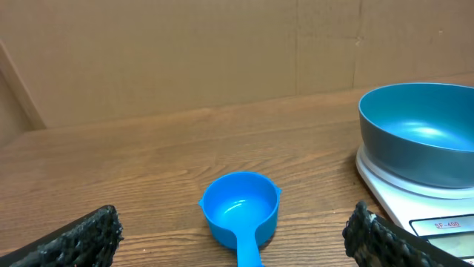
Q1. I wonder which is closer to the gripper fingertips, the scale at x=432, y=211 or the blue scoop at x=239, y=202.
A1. the blue scoop

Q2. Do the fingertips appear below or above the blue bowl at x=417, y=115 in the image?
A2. below

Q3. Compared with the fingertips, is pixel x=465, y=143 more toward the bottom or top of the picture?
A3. top

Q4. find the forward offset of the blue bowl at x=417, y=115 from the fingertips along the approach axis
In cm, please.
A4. about 25.4 centimeters

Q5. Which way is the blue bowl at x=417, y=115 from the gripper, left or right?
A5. right

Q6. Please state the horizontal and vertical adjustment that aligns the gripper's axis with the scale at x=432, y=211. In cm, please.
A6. right: 20.8 centimeters; down: 11.3 centimeters

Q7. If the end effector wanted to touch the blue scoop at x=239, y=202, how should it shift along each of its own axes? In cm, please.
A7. right: 0.2 centimeters; down: 14.6 centimeters; forward: 17.1 centimeters

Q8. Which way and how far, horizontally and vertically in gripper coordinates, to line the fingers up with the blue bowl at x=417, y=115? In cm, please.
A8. right: 26.2 centimeters; down: 5.7 centimeters

